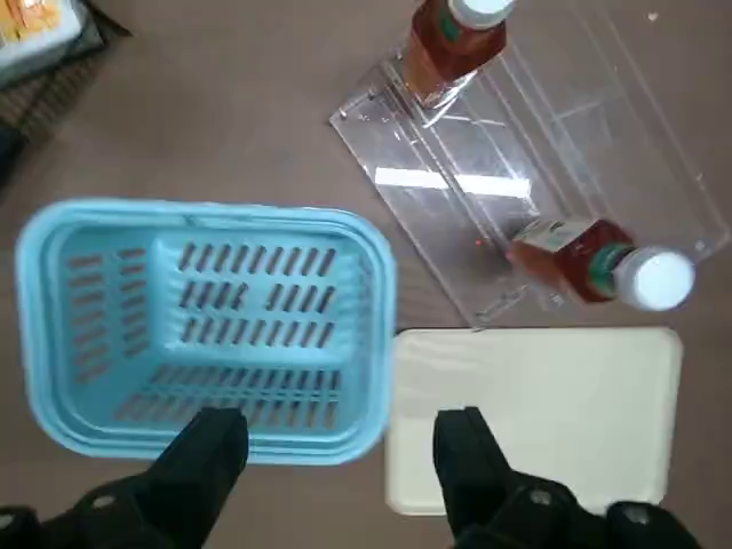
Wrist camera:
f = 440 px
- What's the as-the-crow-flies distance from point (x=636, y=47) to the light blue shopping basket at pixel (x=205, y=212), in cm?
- 52.1 centimeters
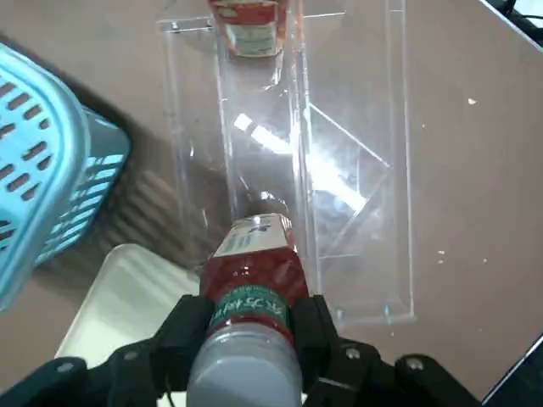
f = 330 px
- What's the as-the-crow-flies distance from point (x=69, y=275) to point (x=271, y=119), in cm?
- 34.2 centimeters
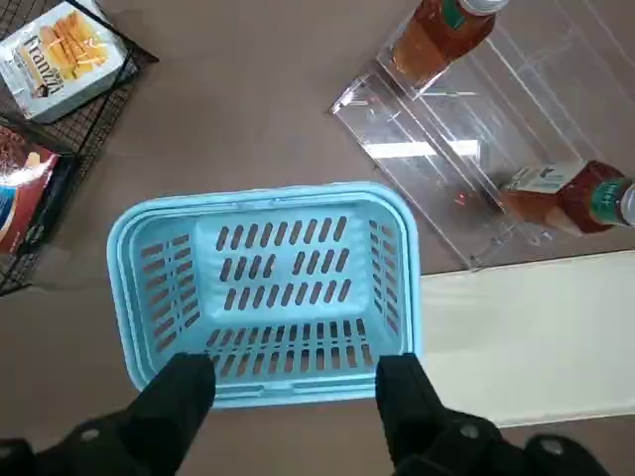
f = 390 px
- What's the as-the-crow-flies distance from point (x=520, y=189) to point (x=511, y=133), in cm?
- 14.9 centimeters
